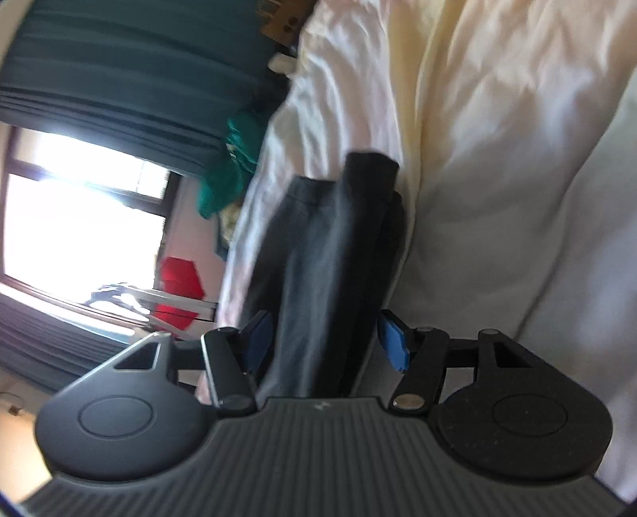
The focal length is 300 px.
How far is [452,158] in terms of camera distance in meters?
0.16

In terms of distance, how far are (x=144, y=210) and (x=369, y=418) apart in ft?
6.68

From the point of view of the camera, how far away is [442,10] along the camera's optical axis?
0.18m

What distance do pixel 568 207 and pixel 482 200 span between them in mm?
49

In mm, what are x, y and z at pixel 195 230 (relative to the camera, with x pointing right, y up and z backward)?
(-810, 115, -1751)

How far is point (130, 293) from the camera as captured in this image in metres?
1.03

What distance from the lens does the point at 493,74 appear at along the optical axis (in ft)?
0.46

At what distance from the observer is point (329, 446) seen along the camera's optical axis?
0.04 metres

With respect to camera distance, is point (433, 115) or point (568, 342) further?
point (433, 115)

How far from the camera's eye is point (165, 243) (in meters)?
1.73

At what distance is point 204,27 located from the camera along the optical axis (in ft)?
4.26

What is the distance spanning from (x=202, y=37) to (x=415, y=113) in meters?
1.79

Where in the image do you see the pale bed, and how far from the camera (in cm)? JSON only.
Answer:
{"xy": [497, 159], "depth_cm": 13.1}

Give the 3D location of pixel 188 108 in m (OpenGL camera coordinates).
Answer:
(-0.770, 0.800, -1.428)

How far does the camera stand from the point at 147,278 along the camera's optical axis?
1769 mm

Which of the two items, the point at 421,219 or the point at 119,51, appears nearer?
the point at 421,219

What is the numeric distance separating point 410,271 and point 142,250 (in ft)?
6.62

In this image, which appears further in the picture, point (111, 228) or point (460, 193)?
point (111, 228)
